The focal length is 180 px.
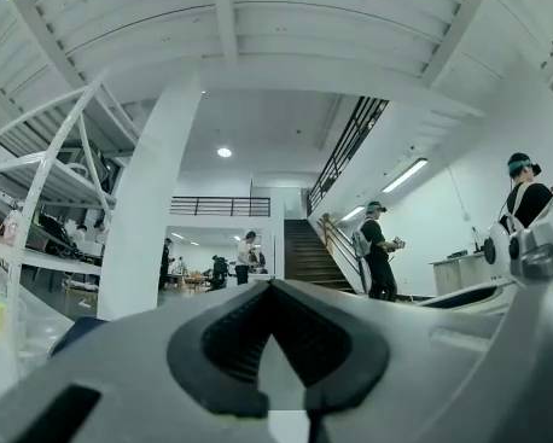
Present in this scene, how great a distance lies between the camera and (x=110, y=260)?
727 millimetres

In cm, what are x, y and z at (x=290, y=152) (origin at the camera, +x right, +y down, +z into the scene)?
(56.5, -265.4, 673.2)

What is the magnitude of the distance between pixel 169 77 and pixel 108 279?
1.75 meters

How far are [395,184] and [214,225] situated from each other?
5.17 m

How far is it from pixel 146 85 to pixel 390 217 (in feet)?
16.63

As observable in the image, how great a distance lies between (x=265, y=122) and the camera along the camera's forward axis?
539.0cm

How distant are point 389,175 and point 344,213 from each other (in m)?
2.06

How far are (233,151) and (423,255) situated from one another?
665.8 cm

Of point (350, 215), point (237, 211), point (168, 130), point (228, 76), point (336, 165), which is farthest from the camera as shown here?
point (237, 211)

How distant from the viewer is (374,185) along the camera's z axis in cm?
386.6

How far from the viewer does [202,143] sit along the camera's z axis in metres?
6.05

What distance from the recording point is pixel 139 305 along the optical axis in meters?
0.79

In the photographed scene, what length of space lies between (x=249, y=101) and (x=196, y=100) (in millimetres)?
4067

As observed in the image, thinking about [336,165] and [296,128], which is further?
[296,128]

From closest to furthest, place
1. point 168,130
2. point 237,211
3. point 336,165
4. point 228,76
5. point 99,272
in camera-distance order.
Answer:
point 99,272
point 168,130
point 228,76
point 336,165
point 237,211

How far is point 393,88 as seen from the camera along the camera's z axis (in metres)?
1.37

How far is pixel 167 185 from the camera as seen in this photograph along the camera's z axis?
1.03m

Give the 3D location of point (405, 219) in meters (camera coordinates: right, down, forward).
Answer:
(2.815, 0.017, 3.621)

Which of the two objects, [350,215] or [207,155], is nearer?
[350,215]

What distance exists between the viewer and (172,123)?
1.01 m

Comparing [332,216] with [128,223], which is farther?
[332,216]

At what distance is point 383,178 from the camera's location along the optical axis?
138.38 inches

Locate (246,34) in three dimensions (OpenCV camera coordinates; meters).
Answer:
(-0.226, -1.585, 1.062)
